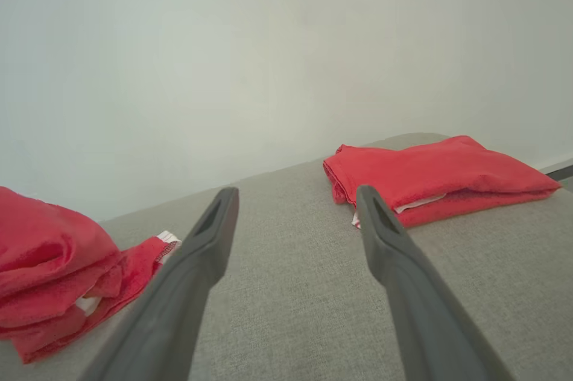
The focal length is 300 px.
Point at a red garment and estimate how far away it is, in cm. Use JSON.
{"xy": [450, 168], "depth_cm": 30.1}
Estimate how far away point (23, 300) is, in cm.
19.3
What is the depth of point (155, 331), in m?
0.059
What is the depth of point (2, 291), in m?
0.187
